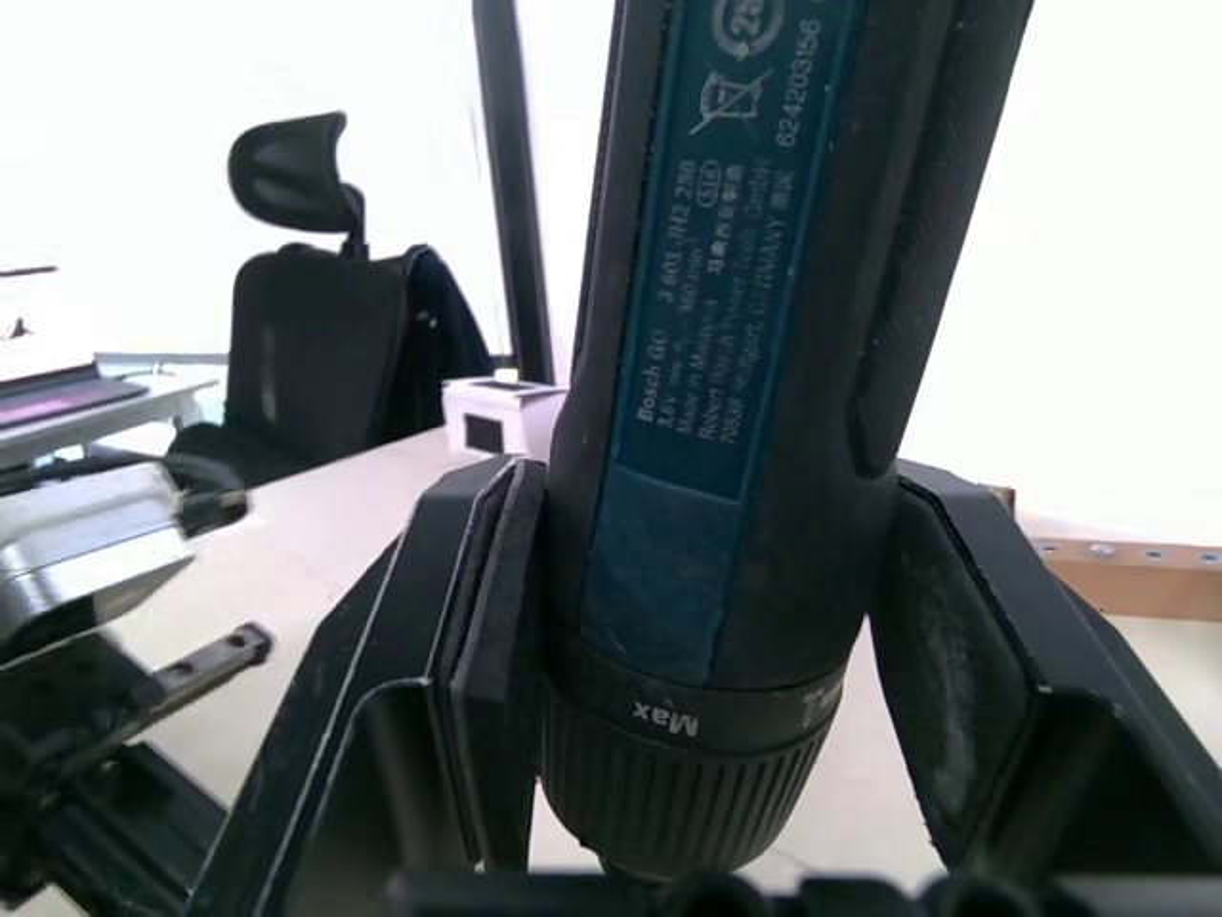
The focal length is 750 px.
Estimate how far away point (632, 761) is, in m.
0.08
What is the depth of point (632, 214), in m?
0.06
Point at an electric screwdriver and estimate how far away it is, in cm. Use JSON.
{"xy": [795, 144], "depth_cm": 5.8}
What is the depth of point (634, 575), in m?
0.07
